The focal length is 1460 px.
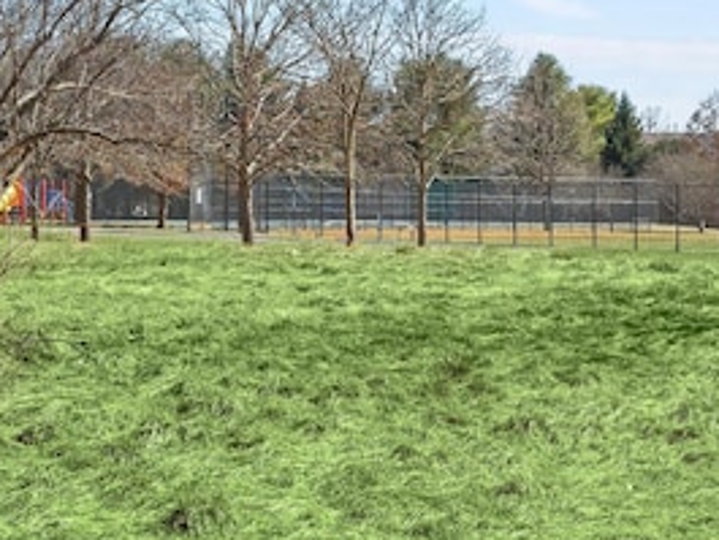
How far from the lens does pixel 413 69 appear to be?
93.4 feet

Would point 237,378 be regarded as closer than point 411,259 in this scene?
Yes

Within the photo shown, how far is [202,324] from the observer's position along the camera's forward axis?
1099 centimetres

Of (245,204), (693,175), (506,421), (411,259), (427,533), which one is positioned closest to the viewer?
(427,533)

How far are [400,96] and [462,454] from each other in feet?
67.9

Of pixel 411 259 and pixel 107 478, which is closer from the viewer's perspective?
pixel 107 478

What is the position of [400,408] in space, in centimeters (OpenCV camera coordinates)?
(25, 86, 934)

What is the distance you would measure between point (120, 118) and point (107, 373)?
44.6 feet

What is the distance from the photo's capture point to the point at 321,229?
3718cm

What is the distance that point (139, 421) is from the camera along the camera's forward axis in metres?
9.01

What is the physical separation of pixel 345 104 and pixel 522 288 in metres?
13.2

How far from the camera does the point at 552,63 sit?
58.4m

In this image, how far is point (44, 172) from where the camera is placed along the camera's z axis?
27565mm

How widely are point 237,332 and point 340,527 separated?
335 centimetres

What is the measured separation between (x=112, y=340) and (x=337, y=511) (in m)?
3.33

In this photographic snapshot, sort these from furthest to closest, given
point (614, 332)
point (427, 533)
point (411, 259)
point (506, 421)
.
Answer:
point (411, 259) > point (614, 332) > point (506, 421) > point (427, 533)

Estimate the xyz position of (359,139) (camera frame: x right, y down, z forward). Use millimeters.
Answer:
(-3, -2698, 30208)

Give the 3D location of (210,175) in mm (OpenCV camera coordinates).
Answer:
(-4342, -2762, 42386)

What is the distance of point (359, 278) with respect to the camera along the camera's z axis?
1294cm

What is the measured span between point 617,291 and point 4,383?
202 inches

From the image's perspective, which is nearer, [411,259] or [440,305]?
[440,305]

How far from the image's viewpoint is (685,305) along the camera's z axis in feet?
38.7

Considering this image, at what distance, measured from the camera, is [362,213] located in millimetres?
45323
